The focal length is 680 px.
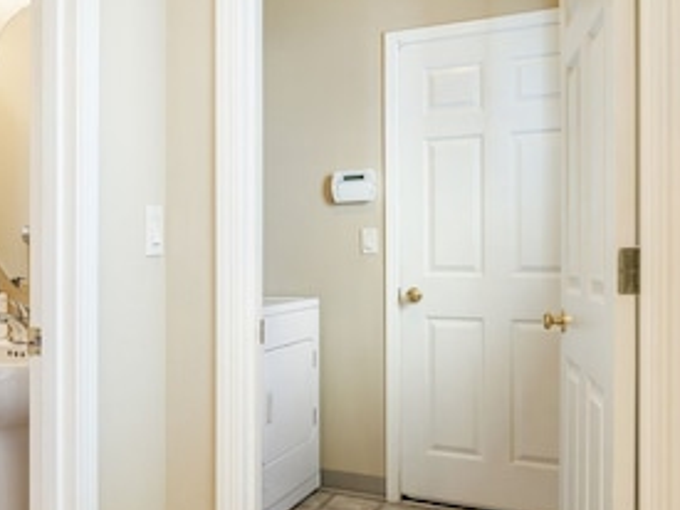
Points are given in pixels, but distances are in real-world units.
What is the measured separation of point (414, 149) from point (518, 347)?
100cm

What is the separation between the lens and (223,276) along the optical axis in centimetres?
158

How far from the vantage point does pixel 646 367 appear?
1379mm

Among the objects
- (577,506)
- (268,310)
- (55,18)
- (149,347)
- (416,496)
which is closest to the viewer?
(55,18)

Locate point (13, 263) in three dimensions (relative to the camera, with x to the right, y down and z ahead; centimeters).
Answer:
(-108, 3, 210)

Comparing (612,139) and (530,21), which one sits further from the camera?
(530,21)

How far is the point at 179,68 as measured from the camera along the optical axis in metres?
1.63

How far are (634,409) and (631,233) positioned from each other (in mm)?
329

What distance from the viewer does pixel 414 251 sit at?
3.36 m

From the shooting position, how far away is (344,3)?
3.43 meters

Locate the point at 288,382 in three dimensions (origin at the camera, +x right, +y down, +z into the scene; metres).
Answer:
(-0.25, 0.56, 3.03)

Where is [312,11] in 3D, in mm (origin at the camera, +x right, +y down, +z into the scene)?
(-165, -1201, 3470)

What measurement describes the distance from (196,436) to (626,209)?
1.02 metres

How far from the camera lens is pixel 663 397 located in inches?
53.7

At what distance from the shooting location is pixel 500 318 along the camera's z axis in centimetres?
326

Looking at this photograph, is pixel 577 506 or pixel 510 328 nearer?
pixel 577 506

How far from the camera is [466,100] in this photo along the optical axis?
3299mm

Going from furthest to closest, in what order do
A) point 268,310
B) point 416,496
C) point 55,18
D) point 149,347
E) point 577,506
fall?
point 416,496
point 268,310
point 577,506
point 149,347
point 55,18

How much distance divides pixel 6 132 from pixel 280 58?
67.5 inches

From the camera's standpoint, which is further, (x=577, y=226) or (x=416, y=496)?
(x=416, y=496)

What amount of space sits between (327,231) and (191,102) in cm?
185

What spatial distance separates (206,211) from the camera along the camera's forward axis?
1.60 m

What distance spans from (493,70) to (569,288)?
1562mm
